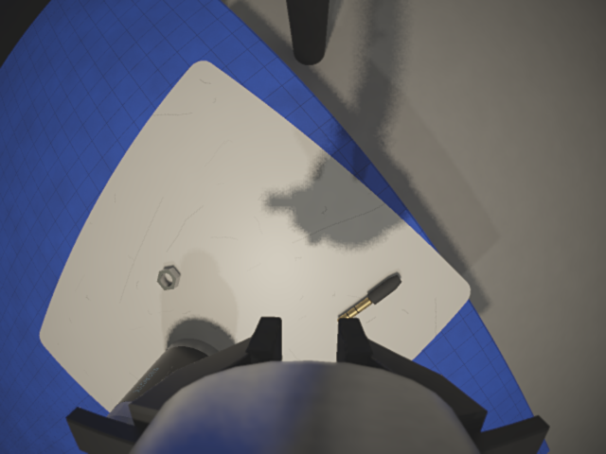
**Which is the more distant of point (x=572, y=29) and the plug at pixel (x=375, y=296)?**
Point (x=572, y=29)

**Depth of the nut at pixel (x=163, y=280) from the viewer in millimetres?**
224 mm

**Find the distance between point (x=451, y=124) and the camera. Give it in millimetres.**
780 mm

